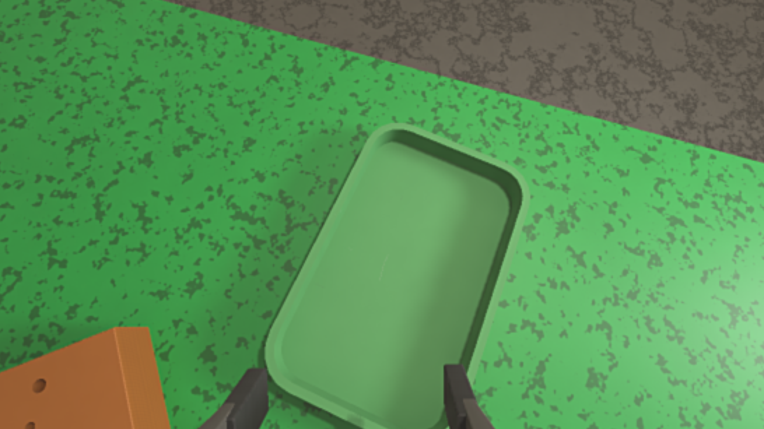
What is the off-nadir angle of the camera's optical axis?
17°
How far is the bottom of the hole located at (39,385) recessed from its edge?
0.8 centimetres
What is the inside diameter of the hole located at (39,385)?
0.7 centimetres
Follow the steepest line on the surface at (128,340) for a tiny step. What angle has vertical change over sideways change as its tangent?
90°
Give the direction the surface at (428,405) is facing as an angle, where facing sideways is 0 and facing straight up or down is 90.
90°
